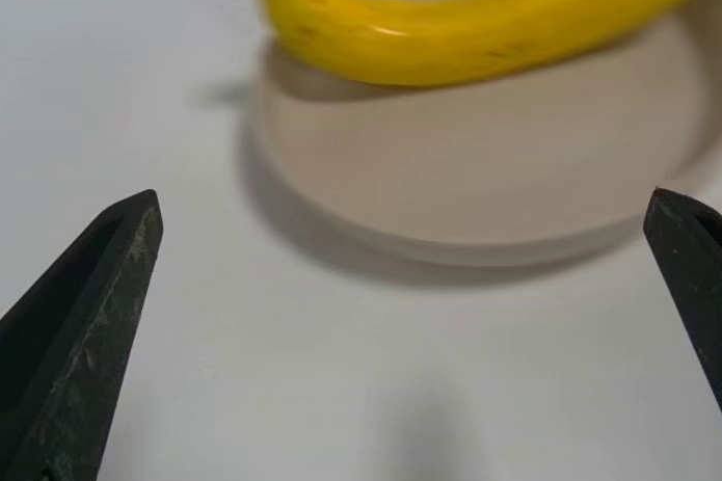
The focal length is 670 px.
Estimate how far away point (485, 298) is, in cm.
24.7
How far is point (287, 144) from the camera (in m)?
0.30
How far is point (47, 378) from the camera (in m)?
0.08
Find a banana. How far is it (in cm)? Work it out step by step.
Position in the image: (473, 12)
Edge pixels: (261, 0), (669, 11)
Size in the image = sqrt((669 - 261)^2 + (11 - 0)^2) = 408 px
Physical size: about 17.3 cm
Depth = focal length * physical size / size in the image = 670 * 17.3 / 408 = 28.4 cm
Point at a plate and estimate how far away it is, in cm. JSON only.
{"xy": [513, 168], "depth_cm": 27.7}
